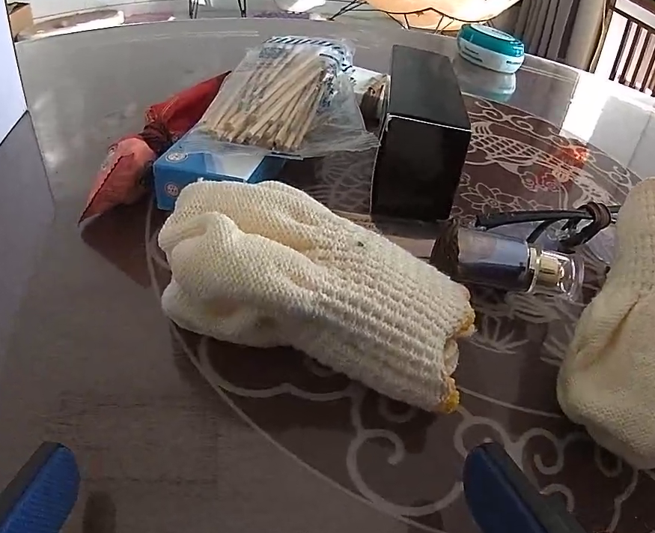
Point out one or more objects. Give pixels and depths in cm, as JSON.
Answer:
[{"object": "folded knit gloves", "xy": [317, 291], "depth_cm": 12.0}]

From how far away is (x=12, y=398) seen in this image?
0.120m

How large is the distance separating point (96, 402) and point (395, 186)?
0.136 metres

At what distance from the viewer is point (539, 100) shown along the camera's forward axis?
39.0 centimetres

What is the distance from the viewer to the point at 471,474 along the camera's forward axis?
0.107m

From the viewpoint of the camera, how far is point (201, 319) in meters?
0.131

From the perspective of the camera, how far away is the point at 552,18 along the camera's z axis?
210.9cm

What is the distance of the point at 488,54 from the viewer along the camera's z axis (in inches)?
16.12

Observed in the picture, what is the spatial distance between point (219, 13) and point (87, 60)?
2271 mm

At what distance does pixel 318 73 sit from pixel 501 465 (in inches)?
7.74

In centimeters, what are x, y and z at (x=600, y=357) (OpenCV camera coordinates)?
(8.9, 2.6, 12.6)

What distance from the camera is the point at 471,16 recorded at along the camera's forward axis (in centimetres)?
164.3

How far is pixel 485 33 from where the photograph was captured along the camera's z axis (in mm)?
411

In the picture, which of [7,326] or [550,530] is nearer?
[550,530]

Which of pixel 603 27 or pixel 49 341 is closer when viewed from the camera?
pixel 49 341

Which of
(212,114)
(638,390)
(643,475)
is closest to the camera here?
(638,390)

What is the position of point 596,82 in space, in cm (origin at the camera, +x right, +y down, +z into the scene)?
(37.6, -25.8, 51.8)

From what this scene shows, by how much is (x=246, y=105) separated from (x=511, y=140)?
0.666 feet
